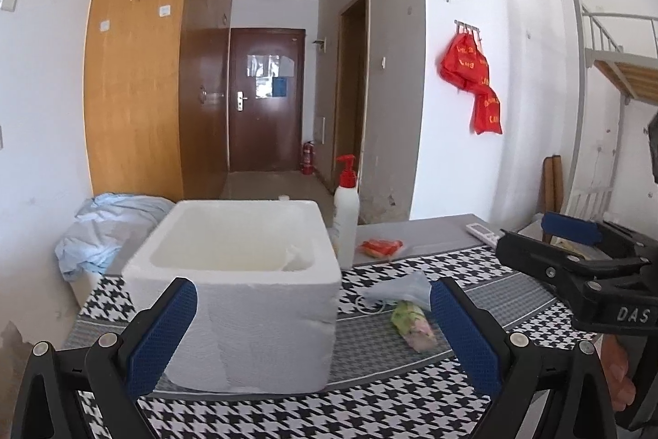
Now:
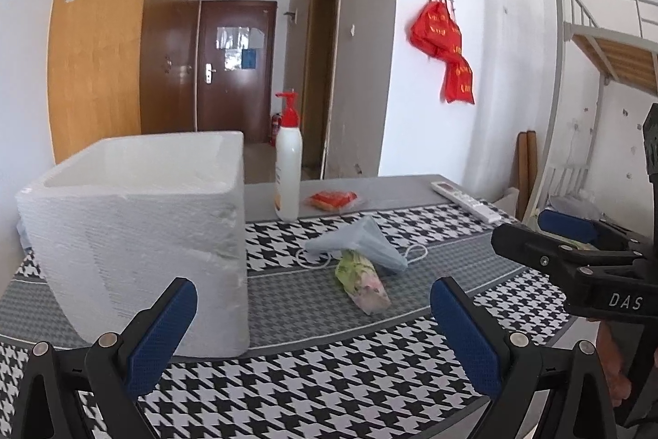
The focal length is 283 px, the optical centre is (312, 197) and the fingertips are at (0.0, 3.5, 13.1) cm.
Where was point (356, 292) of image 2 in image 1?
[409, 335]
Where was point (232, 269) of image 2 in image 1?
[331, 331]
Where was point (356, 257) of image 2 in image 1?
[410, 306]
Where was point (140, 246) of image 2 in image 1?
[259, 319]
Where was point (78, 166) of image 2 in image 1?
[174, 238]
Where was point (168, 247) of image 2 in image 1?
[284, 320]
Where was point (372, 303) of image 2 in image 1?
[423, 344]
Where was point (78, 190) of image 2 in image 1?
[202, 276]
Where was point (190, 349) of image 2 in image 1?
[277, 387]
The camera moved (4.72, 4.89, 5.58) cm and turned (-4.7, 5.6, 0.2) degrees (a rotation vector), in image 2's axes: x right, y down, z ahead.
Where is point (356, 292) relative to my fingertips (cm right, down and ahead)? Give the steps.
Match in image 1: (409, 335)
Lens distortion: too large to triangulate
Estimated depth ≈ 28.6 cm
Right of the camera ≈ 4.6 cm
Down from the camera ≈ 10.1 cm
From the fingertips = (right, down, depth) - fingertips = (4.6, 10.1, 28.6) - (0.0, 3.5, 13.1) = (4.6, 6.6, 15.5) cm
Is that point where the fingertips would close? no
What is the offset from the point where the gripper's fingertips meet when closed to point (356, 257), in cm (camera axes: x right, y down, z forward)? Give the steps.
Match in image 1: (410, 306)
Lens distortion: too large to triangulate
Estimated depth ≈ 31.2 cm
Right of the camera ≈ 5.0 cm
Down from the camera ≈ 6.8 cm
From the fingertips = (right, down, depth) - fingertips = (5.0, 6.8, 31.2) - (0.0, 3.5, 13.1) = (5.0, 3.3, 18.1) cm
Is that point where the fingertips would close? no
